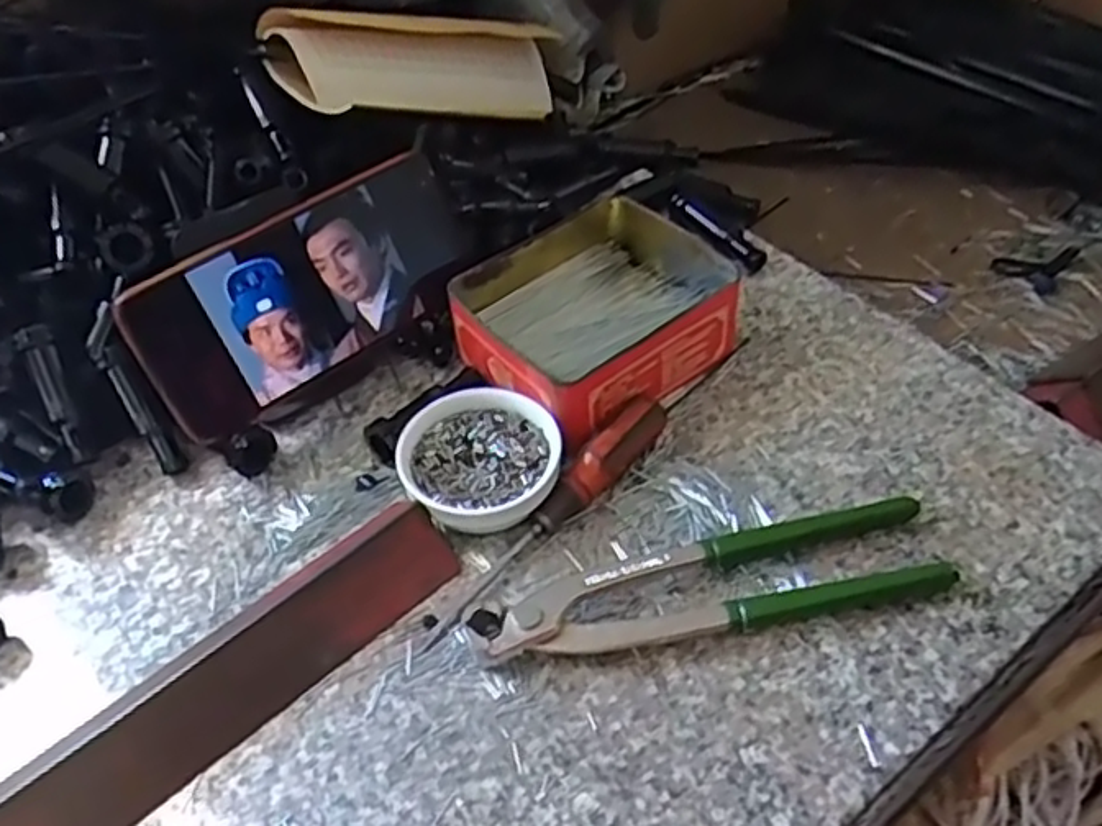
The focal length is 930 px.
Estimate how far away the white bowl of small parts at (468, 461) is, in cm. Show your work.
Edges: (394, 459), (562, 459)
Real size across the view ≈ 7.7 cm
Size in pixels = 562 - 394 = 168 px
Depth = focal length × real size / size in pixels = 930 × 7.7 / 168 = 42.6 cm
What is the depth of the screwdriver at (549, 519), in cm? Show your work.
Edges: (662, 404), (424, 641)
Real size across the view ≈ 14.6 cm
Size in pixels = √((662 - 424)² + (641 - 404)²) = 336 px
Depth = focal length × real size / size in pixels = 930 × 14.6 / 336 = 40.4 cm
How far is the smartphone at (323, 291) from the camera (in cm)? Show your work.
Edges: (150, 383), (463, 224)
Real size across the view ≈ 17.1 cm
Size in pixels = √((463 - 150)² + (383 - 224)²) = 351 px
Depth = focal length × real size / size in pixels = 930 × 17.1 / 351 = 45.3 cm
